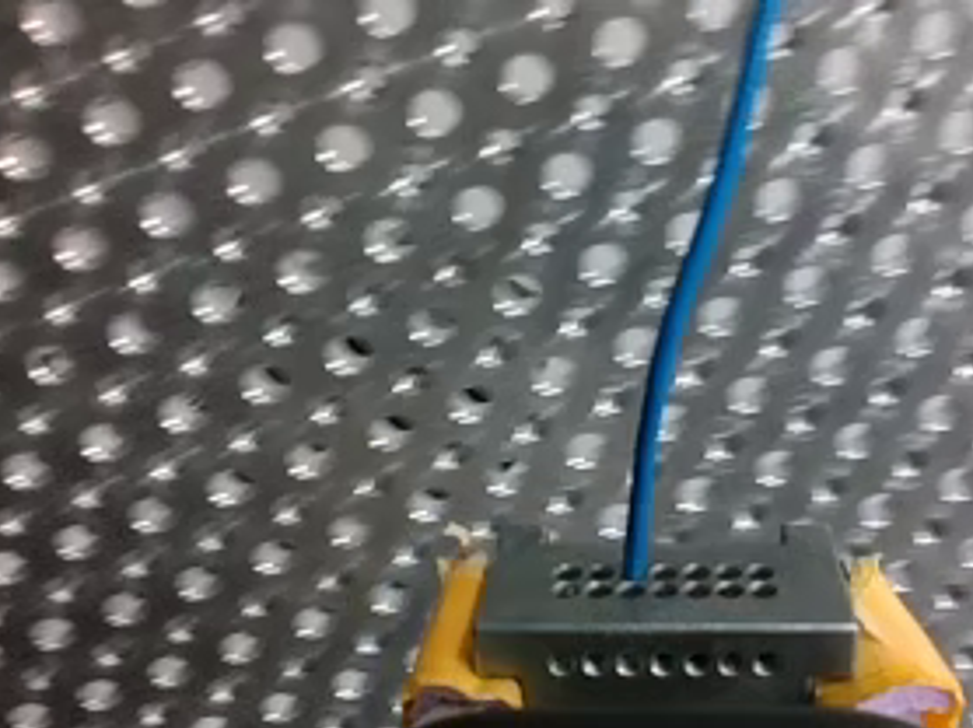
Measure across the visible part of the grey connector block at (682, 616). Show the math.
True span ≈ 4.0 cm
Edges: (477, 616), (852, 616)
Span in pixels = 852 - 477 = 375 px
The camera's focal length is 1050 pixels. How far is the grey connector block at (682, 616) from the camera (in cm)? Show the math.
Depth = focal length × true span / span in pixels = 1050 × 4.0 / 375 = 11.2 cm
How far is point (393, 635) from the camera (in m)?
0.264
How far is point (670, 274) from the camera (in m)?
0.228
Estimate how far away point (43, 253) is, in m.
0.220
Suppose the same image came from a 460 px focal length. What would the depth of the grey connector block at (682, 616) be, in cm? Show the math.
Depth = focal length × true span / span in pixels = 460 × 4.0 / 375 = 4.9 cm
